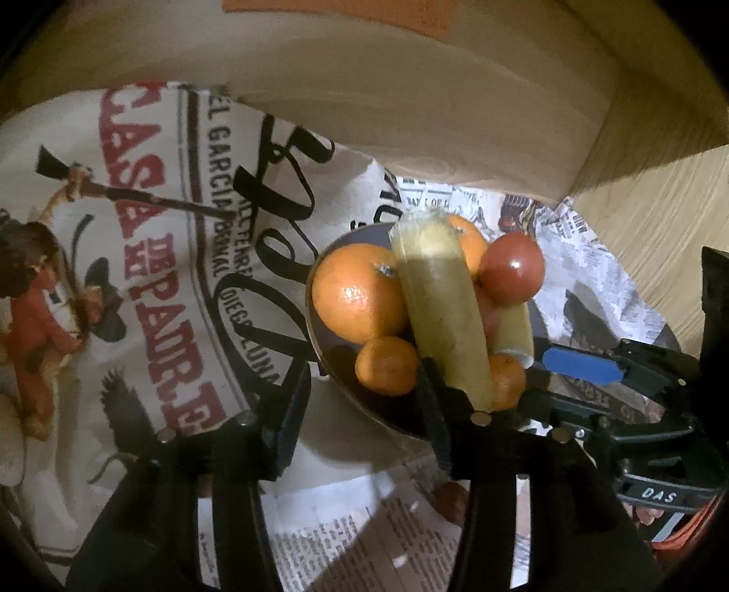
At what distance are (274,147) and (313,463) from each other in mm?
184

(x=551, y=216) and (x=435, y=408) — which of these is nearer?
(x=435, y=408)

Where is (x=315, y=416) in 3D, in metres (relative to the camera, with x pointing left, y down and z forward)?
(0.027, 0.068, 0.144)

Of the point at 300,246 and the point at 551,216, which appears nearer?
the point at 300,246

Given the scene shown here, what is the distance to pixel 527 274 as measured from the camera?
0.153 meters

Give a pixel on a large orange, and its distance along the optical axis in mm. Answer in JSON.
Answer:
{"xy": [357, 291], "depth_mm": 144}

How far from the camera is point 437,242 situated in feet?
0.412

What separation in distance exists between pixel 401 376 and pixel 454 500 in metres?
0.077

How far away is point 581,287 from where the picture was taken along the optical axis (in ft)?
0.961

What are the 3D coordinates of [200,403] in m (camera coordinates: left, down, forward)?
(0.094, 0.063, 0.131)

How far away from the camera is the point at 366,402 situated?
136mm

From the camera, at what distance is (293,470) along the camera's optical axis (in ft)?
0.396

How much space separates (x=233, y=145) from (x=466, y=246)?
16.4 centimetres

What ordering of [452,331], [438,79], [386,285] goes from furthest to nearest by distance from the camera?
[438,79] > [386,285] > [452,331]

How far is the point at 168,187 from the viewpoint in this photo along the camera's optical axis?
0.120 meters

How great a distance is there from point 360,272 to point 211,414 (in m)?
0.116

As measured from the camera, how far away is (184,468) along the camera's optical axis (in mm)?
57

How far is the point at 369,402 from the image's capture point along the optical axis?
0.137m
